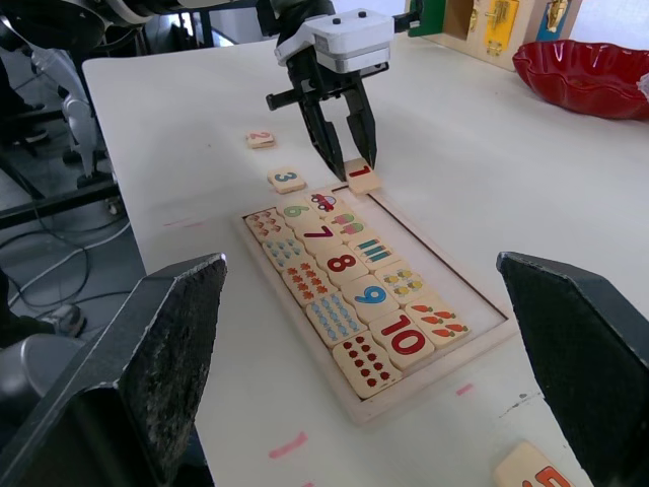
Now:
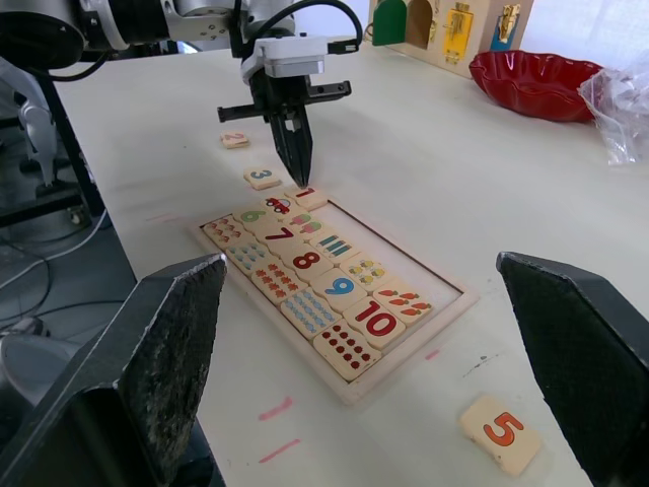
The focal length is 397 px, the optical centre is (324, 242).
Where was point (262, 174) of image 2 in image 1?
[286, 176]
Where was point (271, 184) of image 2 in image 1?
[296, 187]
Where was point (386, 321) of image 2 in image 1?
[415, 339]
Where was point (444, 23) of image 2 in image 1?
[486, 12]
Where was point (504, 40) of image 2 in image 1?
[553, 28]
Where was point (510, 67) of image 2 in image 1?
[558, 58]
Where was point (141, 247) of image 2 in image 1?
[161, 251]
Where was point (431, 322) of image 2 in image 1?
[465, 346]
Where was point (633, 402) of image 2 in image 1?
on the gripper
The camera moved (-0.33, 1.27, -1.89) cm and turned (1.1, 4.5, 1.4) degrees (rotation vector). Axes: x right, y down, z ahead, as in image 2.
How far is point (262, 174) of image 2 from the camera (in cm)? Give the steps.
In image 1: (286, 176)
Lens distortion: small
Corrected for the turn = (286, 176) rotated by (-1.1, -4.5, -1.4) degrees = (253, 184)
Parallax in y = 184 - 174 = 10 px
Pixels from centre = 184 - 242 = -58 px
Depth = (focal length × move down - pixels from centre × move ahead) / parallax = (397 × 1.27 - (-58) × (-1.89)) / 10 = (504.19 - 109.62) / 10 = 394.57 / 10 = 39.5 cm
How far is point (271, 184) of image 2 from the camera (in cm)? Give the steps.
In image 1: (296, 187)
Lens distortion: small
Corrected for the turn = (296, 187) rotated by (-1.1, -4.5, -1.4) degrees = (263, 195)
Parallax in y = 195 - 184 = 11 px
Pixels from centre = 195 - 242 = -47 px
Depth = (focal length × move down - pixels from centre × move ahead) / parallax = (397 × 1.27 - (-47) × (-1.89)) / 11 = (504.19 - 88.83) / 11 = 415.36 / 11 = 37.8 cm
